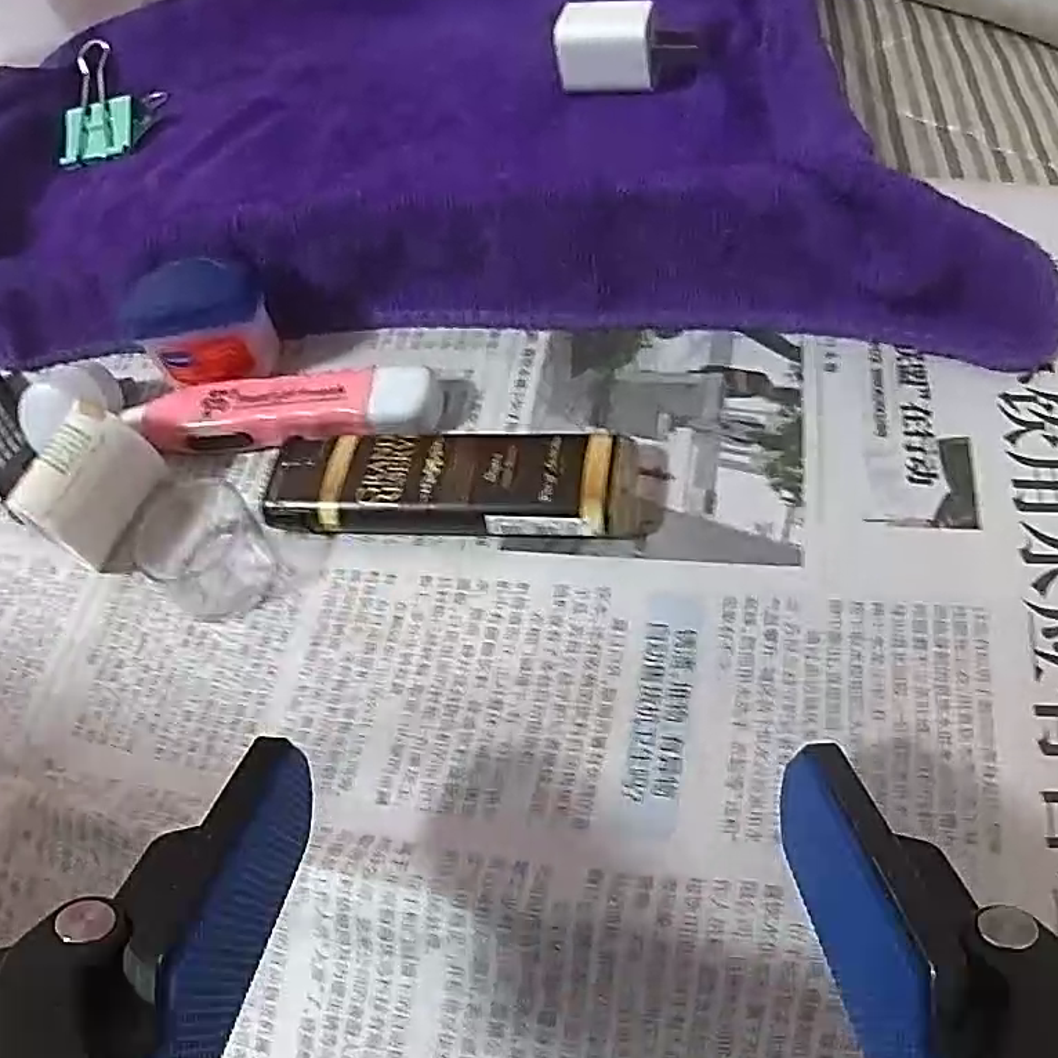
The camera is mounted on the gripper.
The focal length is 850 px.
how far is it the dark gold-banded box @ column 463, row 481 to the small white bottle @ column 53, row 409 -> roughly 0.115 m
how far is it the blue-lidded jar @ column 196, row 315 to the green binder clip @ column 100, row 129 -> roughly 0.191 m
how far is it the purple towel @ column 421, row 205 to the white charger cube @ column 611, row 46 -> roughly 0.103 m
What's the camera's distance to the purple towel? -> Its depth is about 0.179 m.
